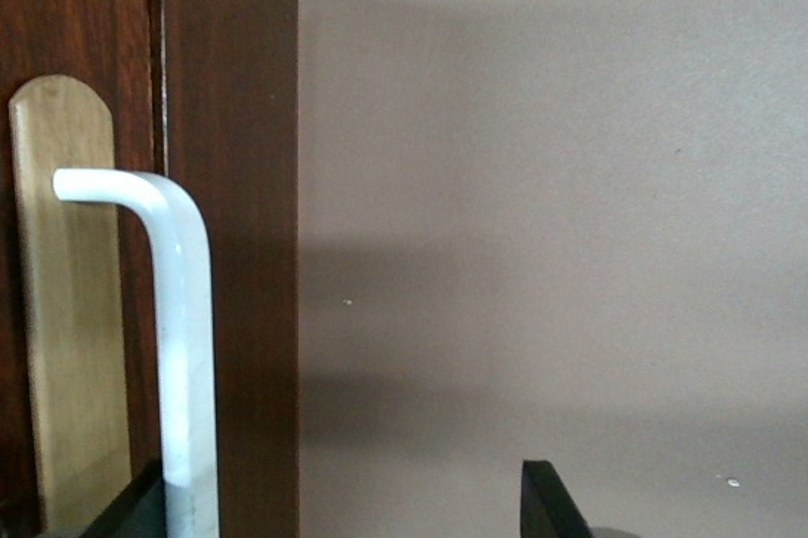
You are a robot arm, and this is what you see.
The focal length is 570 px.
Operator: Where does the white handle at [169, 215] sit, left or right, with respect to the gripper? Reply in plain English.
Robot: From the hand's current position, the white handle at [169, 215] is to the left.
